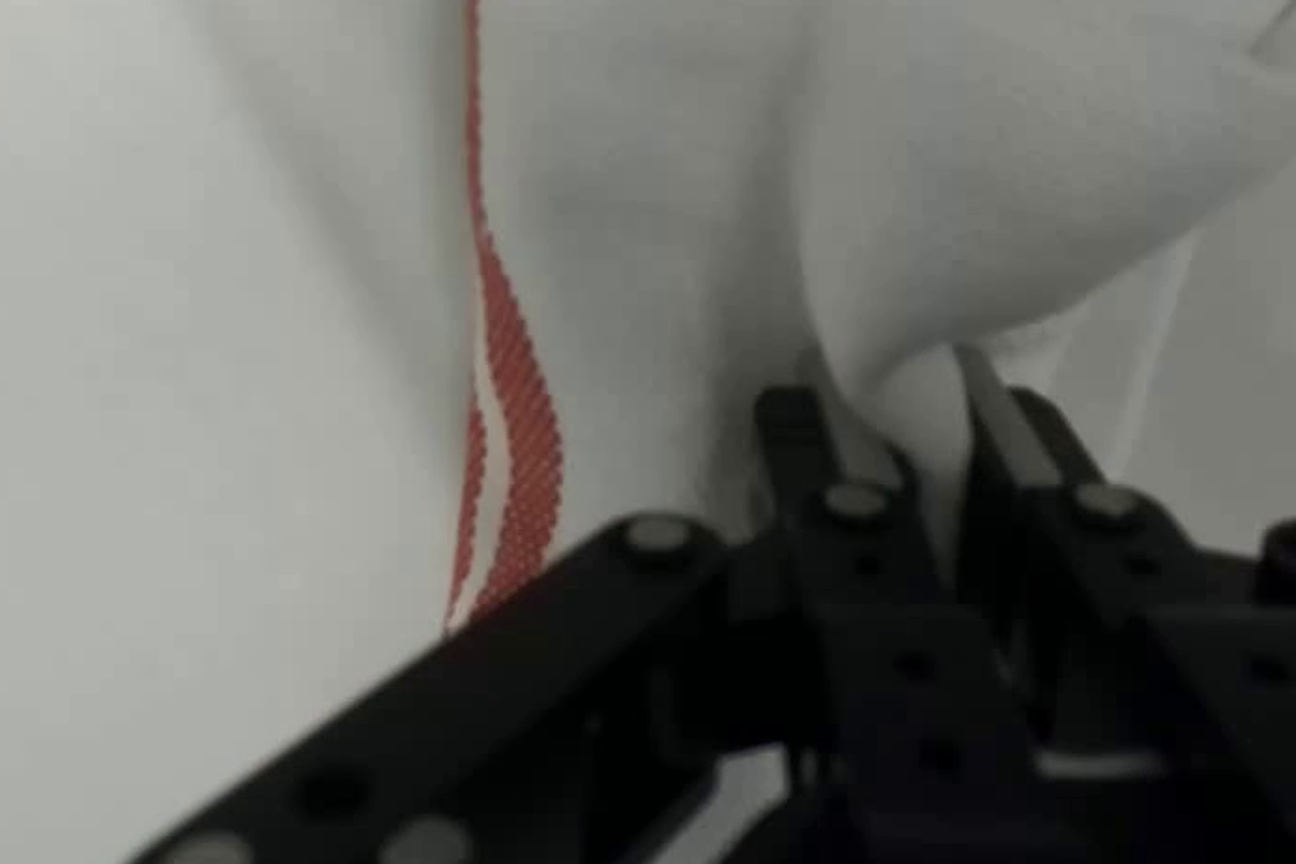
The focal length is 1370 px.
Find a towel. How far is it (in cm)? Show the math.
Position in the image: (907, 40)
Edge pixels: (469, 162), (1252, 185)
Apparent size = sqrt((1252 - 469)^2 + (185 - 162)^2) = 783 px
Actual size ≈ 9.1 cm
Distance from the camera = focal length * actual size / apparent size = 1370 * 9.1 / 783 = 15.9 cm
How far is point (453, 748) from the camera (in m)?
0.093
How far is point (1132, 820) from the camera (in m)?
0.092
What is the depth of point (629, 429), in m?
0.173
